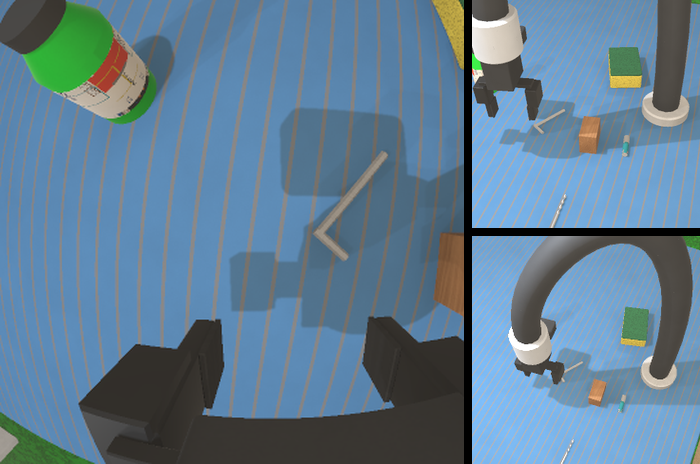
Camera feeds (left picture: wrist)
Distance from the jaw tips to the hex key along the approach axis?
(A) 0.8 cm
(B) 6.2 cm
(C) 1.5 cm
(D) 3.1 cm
(B) 6.2 cm
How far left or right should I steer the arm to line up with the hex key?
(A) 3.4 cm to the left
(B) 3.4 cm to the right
(B) 3.4 cm to the right
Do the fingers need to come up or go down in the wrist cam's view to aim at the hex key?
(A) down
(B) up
(B) up
